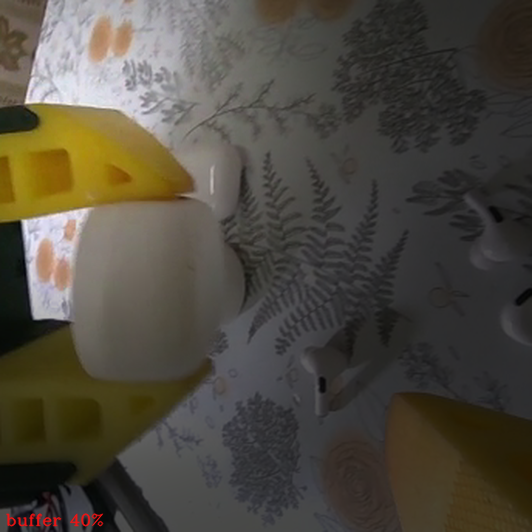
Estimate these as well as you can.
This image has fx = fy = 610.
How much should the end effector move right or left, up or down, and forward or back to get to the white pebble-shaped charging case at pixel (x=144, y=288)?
Left 0.008 metres, then up 0.005 metres, then forward 0.030 metres.
